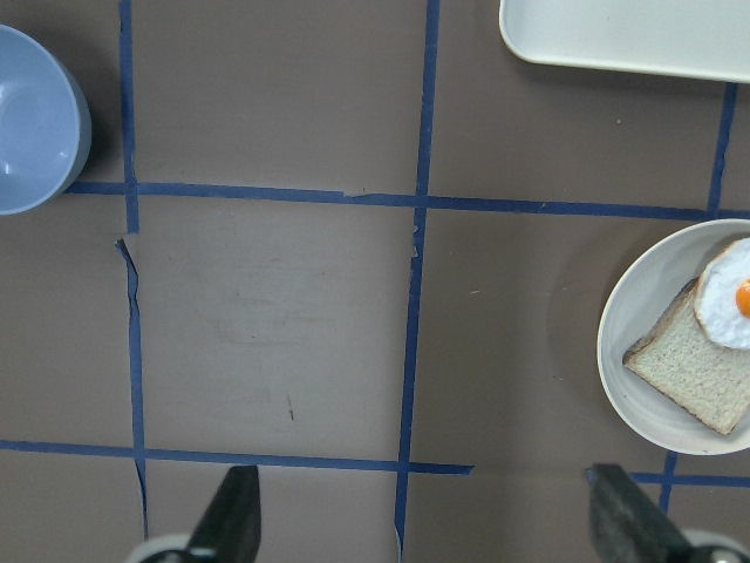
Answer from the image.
1. Of the gripper's right or left sides in the wrist camera view, which one lacks the fried egg near (722, 298)?
left
2. Relative to the fried egg near (722, 298), is a rightward gripper move in the camera view a move away from or toward it?
toward
